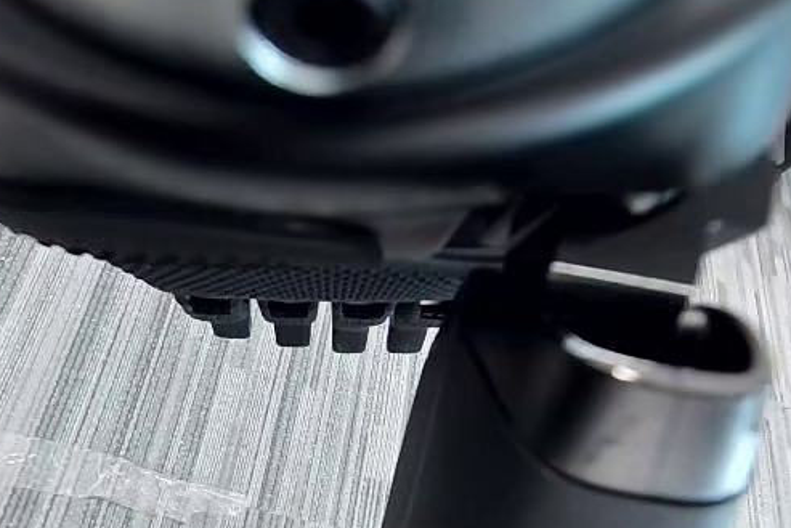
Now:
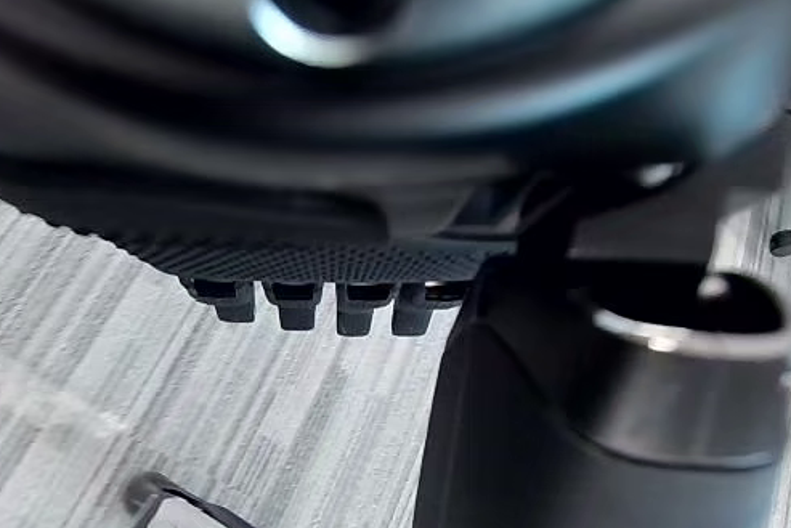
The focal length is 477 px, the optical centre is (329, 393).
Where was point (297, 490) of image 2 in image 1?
hidden
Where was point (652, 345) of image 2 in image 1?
moved
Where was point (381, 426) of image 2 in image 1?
hidden
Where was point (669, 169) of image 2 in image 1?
moved
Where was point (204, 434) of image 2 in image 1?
[334, 471]
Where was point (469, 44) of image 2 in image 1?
moved
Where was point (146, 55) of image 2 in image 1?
on the gripper
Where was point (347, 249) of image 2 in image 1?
on the gripper
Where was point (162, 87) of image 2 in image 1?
on the gripper
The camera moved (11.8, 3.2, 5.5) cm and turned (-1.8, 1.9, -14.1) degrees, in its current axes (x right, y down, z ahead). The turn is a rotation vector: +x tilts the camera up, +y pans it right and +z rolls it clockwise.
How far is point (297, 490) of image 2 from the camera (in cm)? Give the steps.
Same point in image 1: hidden, so can't triangulate
Depth ≈ 63.4 cm
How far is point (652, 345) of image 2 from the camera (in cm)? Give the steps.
Same point in image 1: it moved, so can't triangulate
Depth ≈ 3.7 cm
